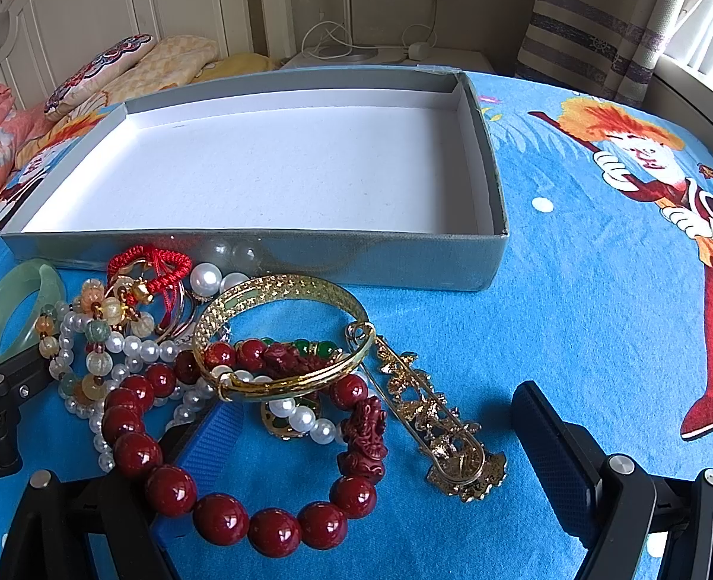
Please report the distance between the lens and the spot at (175,220).
18.1 centimetres, roughly.
Please report the distance between the lens and the spot at (492,226).
13.7 centimetres, roughly.
Please report the distance between the lens and the spot at (405,185).
18.3 centimetres, roughly.
Please report the distance between the lens and the spot at (665,143).
23.3 centimetres, roughly.
Please report the distance between the lens and the spot at (158,151).
23.4 centimetres, roughly.
Please report the distance between the lens and the spot at (73,233).
13.9 centimetres, roughly.
